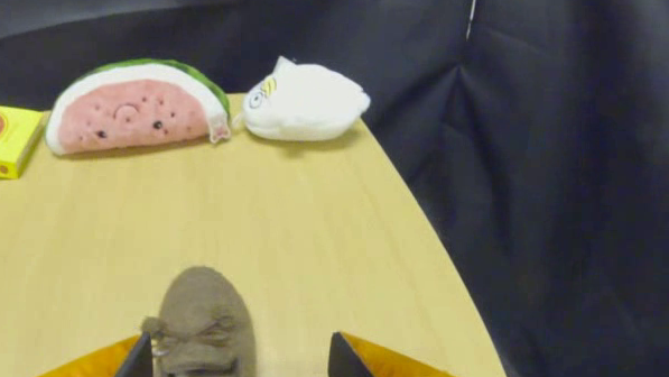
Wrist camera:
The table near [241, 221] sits 43.3 centimeters from the camera.
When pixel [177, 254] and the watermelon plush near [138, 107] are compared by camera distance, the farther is the watermelon plush near [138, 107].
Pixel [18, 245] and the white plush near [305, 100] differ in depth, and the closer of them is pixel [18, 245].
